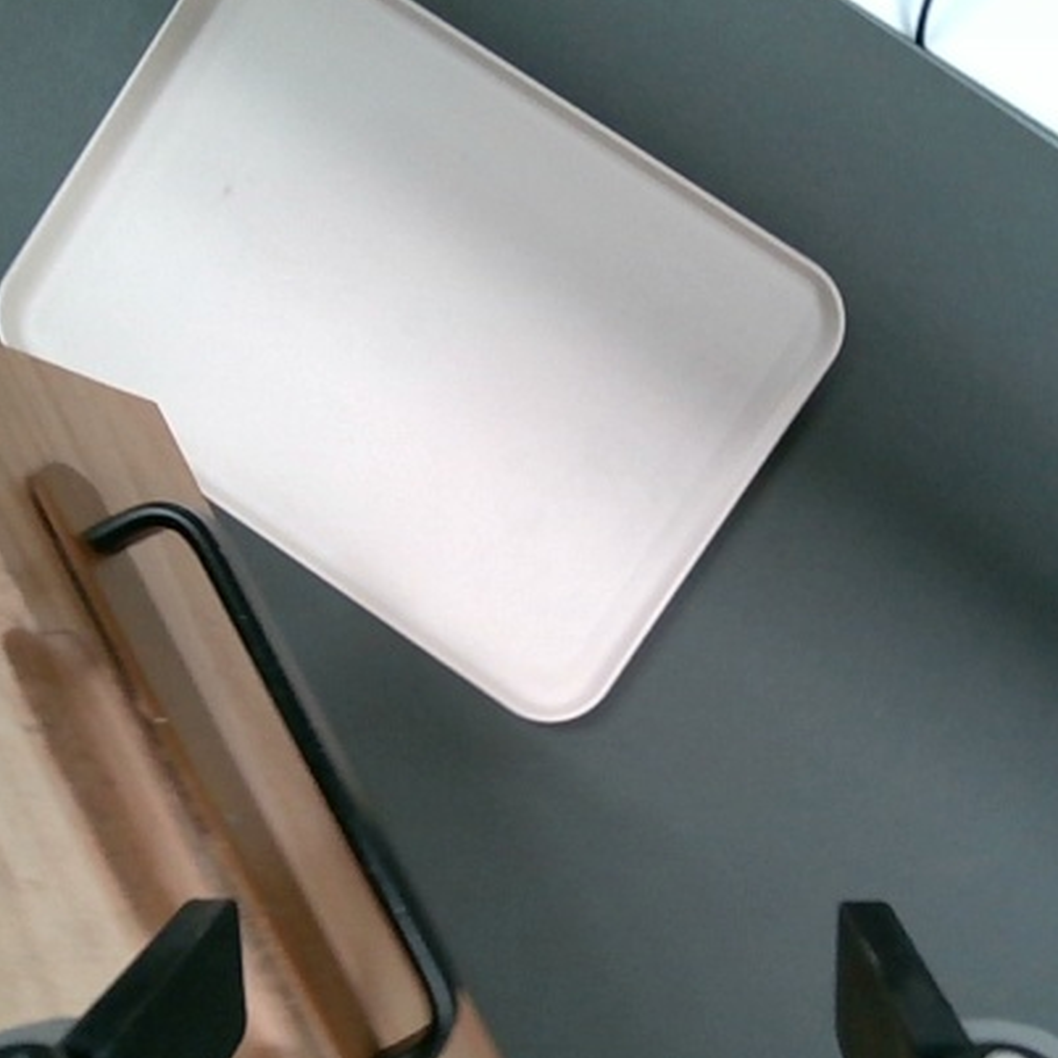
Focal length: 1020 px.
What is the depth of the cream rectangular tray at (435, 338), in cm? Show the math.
Physical span ~ 38.8 cm
Opposite edges: (106, 116), (719, 524)
Apparent span = sqrt((719 - 106)**2 + (524 - 116)**2) = 736 px
Distance from the camera = focal length * physical span / apparent span = 1020 * 38.8 / 736 = 53.8 cm
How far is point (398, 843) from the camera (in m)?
0.53
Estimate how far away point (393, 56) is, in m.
0.52
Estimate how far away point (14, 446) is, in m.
0.26
